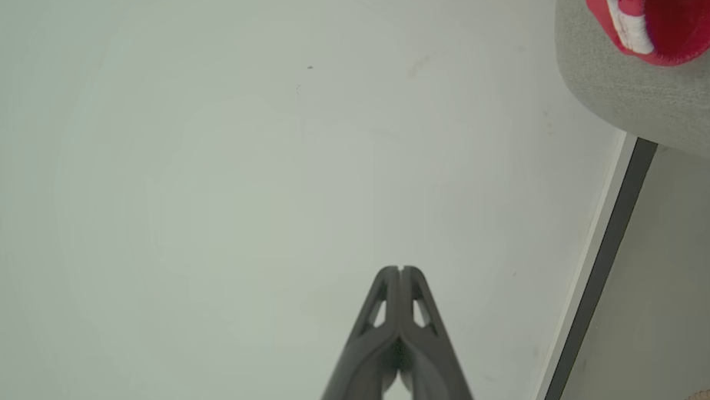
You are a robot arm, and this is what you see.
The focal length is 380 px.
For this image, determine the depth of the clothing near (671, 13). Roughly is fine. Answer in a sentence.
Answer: The scene depth at the clothing near (671, 13) is 0.16 m.
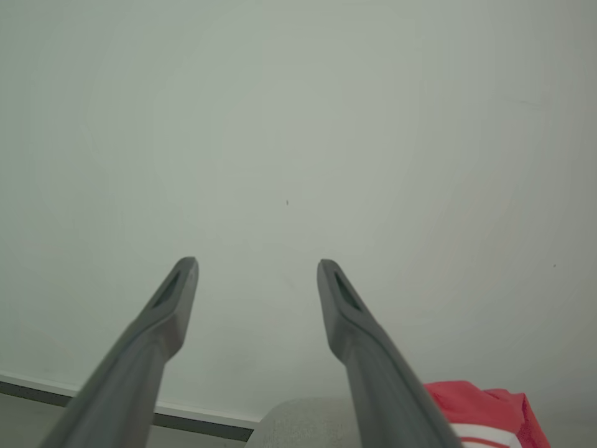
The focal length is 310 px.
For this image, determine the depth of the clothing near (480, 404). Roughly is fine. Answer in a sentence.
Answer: The scene depth at the clothing near (480, 404) is 0.25 m.
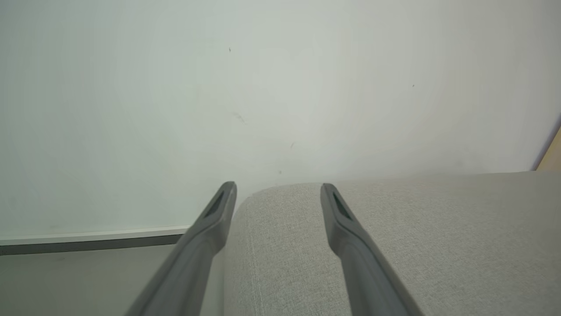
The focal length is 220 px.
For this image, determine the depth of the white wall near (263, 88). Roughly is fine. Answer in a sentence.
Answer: The scene depth at the white wall near (263, 88) is 0.56 m.
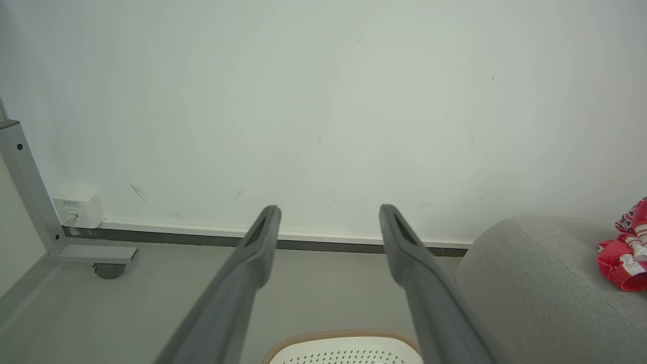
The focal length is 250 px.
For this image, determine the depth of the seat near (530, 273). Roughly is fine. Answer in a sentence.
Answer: The scene depth at the seat near (530, 273) is 0.47 m.
